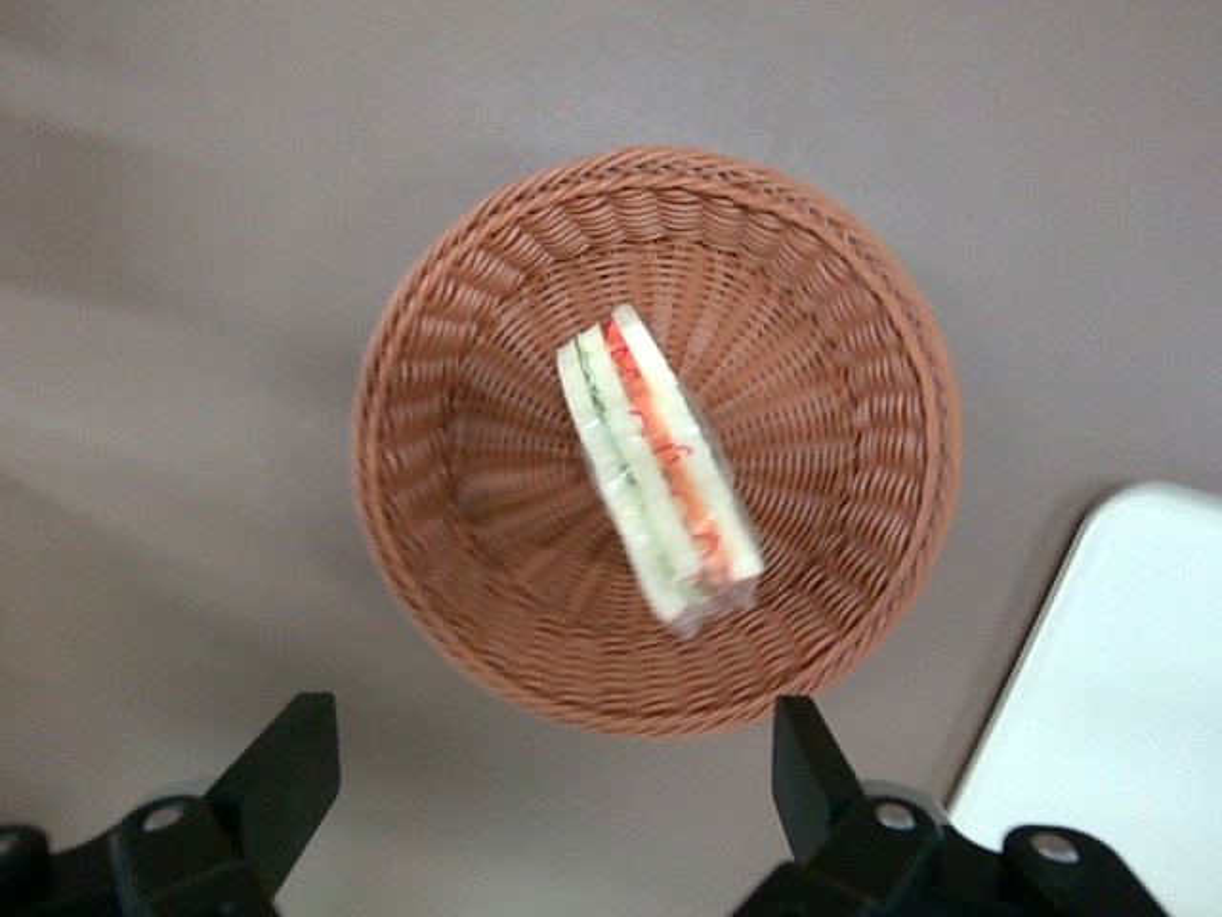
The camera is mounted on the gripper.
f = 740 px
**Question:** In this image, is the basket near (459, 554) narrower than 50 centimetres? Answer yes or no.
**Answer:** yes

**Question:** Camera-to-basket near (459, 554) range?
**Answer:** 40.6 centimetres

